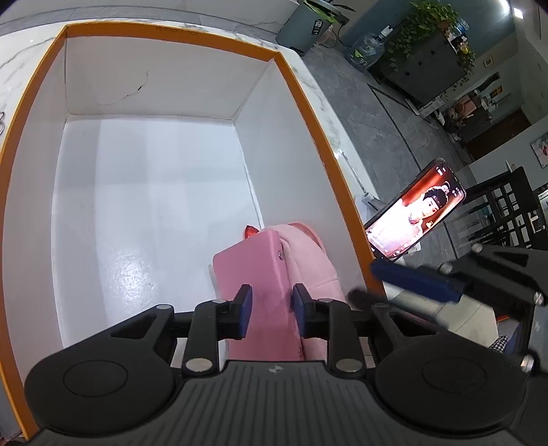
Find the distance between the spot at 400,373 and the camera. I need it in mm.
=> 51 mm
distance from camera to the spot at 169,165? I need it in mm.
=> 225 mm
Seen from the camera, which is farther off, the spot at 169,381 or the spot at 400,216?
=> The spot at 400,216
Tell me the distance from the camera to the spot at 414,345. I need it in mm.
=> 61 mm
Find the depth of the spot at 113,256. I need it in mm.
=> 170 mm
